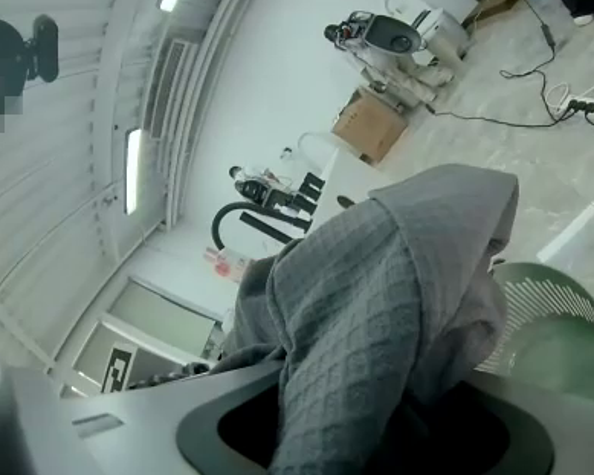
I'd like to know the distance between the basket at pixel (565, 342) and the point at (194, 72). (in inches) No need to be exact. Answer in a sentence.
Taking depth into account, the basket at pixel (565, 342) and the point at (194, 72) are 146 in apart.
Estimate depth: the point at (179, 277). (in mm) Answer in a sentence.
The distance between the lens and the point at (179, 277) is 3842 mm.
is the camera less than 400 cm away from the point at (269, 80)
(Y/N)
Y
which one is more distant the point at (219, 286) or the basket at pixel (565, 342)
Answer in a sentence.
Ranking the point at (219, 286) and the basket at pixel (565, 342) by depth, the farther comes out as the point at (219, 286).
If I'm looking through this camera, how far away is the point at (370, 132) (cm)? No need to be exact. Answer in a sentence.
The point at (370, 132) has a depth from the camera of 221 cm.
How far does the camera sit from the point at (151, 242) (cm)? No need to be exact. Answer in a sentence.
The range from the camera to the point at (151, 242) is 404 cm.
